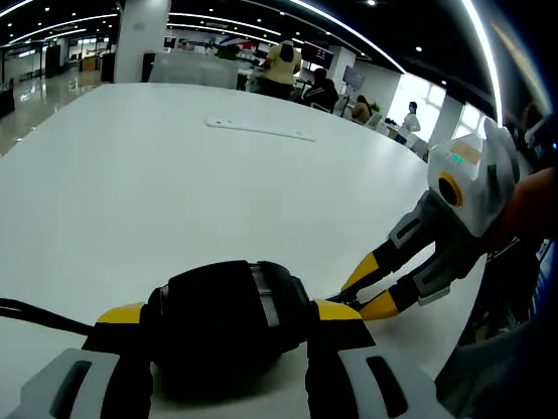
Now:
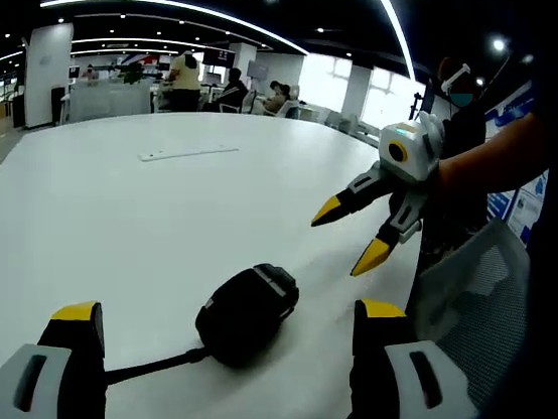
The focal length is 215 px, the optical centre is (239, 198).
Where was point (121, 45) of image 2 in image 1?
[220, 26]
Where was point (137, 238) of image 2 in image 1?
[162, 191]
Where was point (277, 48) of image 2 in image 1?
[375, 60]
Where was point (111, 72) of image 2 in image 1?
[208, 49]
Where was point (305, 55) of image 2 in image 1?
[402, 74]
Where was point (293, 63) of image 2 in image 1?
[390, 79]
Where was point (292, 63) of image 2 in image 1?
[389, 79]
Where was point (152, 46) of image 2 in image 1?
[252, 33]
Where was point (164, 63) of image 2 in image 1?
[263, 52]
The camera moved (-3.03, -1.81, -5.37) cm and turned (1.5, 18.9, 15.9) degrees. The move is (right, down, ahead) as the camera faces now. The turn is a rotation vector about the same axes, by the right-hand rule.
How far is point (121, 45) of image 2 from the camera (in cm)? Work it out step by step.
In image 1: (220, 26)
Lens distortion: too large to triangulate
Estimated depth ≈ 462.1 cm
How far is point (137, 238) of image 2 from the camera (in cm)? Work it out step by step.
In image 1: (162, 191)
Lens distortion: too large to triangulate
Estimated depth ≈ 25.7 cm
